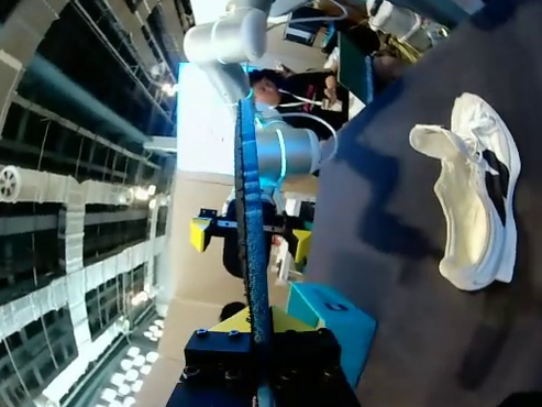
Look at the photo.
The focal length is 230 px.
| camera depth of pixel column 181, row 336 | 2.177 metres |
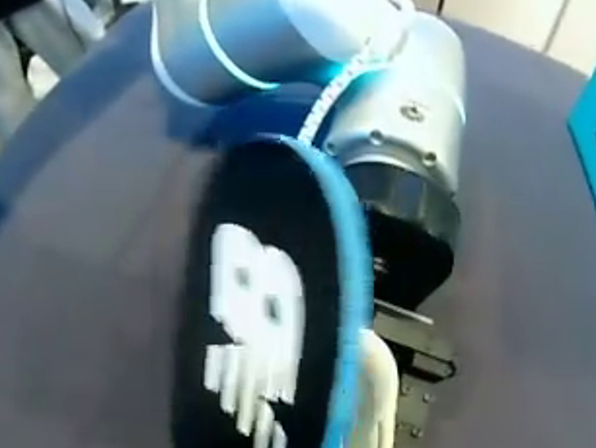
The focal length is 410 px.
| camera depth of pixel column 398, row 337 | 0.203 metres |
